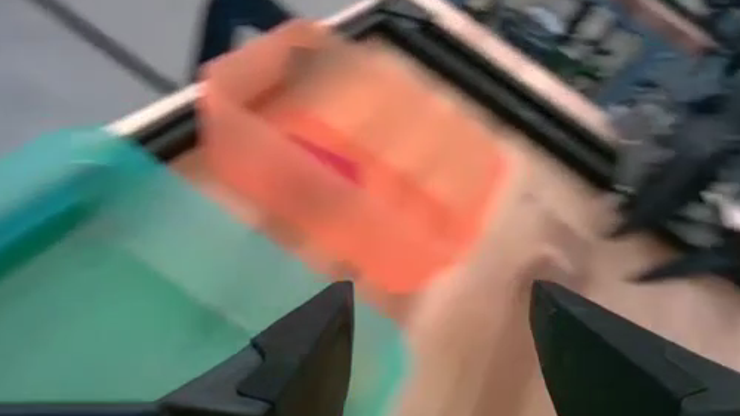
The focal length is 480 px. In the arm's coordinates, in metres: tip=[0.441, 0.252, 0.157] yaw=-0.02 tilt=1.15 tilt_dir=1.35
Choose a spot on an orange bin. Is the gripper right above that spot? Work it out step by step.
Orange bin: pixel (361, 160)
Where the gripper would land: below the picture
Error right in the picture ≈ 0.019 m
Error up in the picture ≈ 0.235 m
Picture right, in the arm's axes = (cos(yaw), sin(yaw)) = (cos(-0.02), sin(-0.02)) = (1.000, -0.020)
Picture up, in the arm's axes = (-sin(yaw), cos(yaw)) = (0.020, 1.000)
Move = error right × picture right + error up × picture up = 0.019 × (1.000, -0.020) + 0.235 × (0.020, 1.000) = (0.024, 0.235) m
Goal = tip + move = (0.441, 0.252) + (0.024, 0.235) = (0.465, 0.487) m
Distance to move = √(0.024² + 0.235²) = 0.236 m
Lined up (within 0.02 m)? 0.236 ≥ 0.02, so no
